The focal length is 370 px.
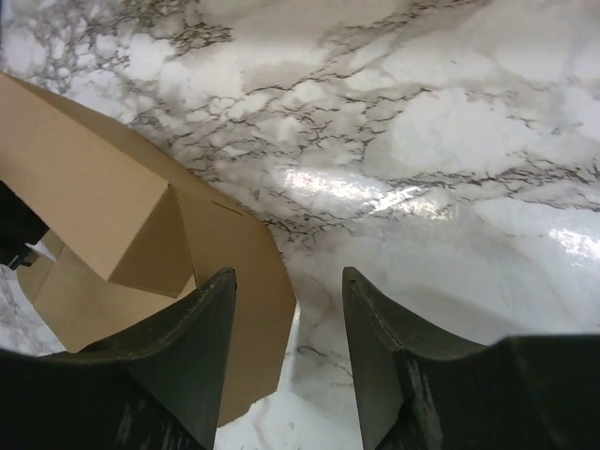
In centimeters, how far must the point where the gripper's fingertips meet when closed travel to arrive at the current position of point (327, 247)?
6.8

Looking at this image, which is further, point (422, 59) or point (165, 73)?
point (165, 73)

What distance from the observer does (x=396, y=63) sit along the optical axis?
0.200 metres

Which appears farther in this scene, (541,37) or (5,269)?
(5,269)

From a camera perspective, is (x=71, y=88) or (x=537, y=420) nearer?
(x=537, y=420)

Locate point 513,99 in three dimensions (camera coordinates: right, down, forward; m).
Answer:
(0.098, -0.059, 0.170)

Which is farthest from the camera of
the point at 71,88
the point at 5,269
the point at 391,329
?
the point at 5,269

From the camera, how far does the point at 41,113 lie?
196 mm

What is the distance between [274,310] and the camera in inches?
7.94

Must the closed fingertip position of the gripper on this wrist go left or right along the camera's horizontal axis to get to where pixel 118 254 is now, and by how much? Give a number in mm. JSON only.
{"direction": "left", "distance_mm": 71}

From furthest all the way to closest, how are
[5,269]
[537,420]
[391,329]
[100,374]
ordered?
[5,269], [391,329], [100,374], [537,420]

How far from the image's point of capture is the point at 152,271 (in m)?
0.168

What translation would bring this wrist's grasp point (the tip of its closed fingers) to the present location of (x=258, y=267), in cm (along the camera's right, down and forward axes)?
(-1.7, 0.2, 4.6)

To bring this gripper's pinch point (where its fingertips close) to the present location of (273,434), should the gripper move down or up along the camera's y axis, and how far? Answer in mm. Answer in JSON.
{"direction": "down", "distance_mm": 106}

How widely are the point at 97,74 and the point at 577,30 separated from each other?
37.8 centimetres

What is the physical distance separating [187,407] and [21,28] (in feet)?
1.834

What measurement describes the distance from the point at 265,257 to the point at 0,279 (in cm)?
39.8

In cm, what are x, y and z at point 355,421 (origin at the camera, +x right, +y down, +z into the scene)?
(2.9, 10.4, 19.6)

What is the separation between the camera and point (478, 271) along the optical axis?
0.565 feet

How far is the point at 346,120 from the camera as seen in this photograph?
21.3 centimetres

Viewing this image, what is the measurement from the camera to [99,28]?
1.168ft

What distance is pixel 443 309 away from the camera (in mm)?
179

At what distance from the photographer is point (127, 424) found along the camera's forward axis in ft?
0.204

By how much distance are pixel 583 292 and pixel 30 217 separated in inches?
13.41

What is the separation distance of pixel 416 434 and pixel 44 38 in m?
0.532

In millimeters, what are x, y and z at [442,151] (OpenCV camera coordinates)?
(70, -38, 185)

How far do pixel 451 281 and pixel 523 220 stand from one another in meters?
0.042
